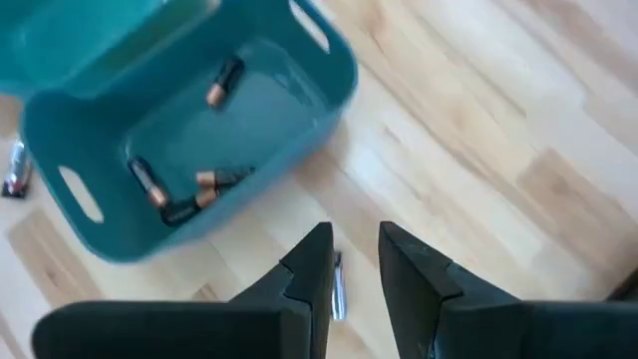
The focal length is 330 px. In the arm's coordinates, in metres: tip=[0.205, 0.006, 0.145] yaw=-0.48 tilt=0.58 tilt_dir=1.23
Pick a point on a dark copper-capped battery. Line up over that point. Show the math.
Dark copper-capped battery: pixel (231, 71)
Spot straight below the gripper: (352, 247)
Error right in the picture ≈ -0.103 m
Error up in the picture ≈ 0.152 m
Picture right, in the arm's axes = (cos(yaw), sin(yaw)) = (cos(-0.48), sin(-0.48)) = (0.887, -0.462)
Picture up, in the arm's axes = (-sin(yaw), cos(yaw)) = (0.462, 0.887)
Move = error right × picture right + error up × picture up = -0.103 × (0.887, -0.462) + 0.152 × (0.462, 0.887) = (-0.021, 0.182) m
New position = tip + move = (0.205, 0.006) + (-0.021, 0.182) = (0.184, 0.188) m
Distance to move = √((-0.021)² + 0.182²) = 0.183 m
Lined up already (within 0.02 m)? 0.183 ≥ 0.02, so no
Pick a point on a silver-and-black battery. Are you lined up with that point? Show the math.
Silver-and-black battery: pixel (18, 175)
Spot straight below the gripper: (352, 247)
Error right in the picture ≈ -0.287 m
Error up in the picture ≈ 0.062 m
Picture right, in the arm's axes = (cos(yaw), sin(yaw)) = (cos(-0.48), sin(-0.48)) = (0.887, -0.462)
Picture up, in the arm's axes = (-sin(yaw), cos(yaw)) = (0.462, 0.887)
Move = error right × picture right + error up × picture up = -0.287 × (0.887, -0.462) + 0.062 × (0.462, 0.887) = (-0.226, 0.188) m
New position = tip + move = (0.205, 0.006) + (-0.226, 0.188) = (-0.021, 0.194) m
Distance to move = √((-0.226)² + 0.188²) = 0.294 m
Lined up (within 0.02 m)? 0.294 ≥ 0.02, so no
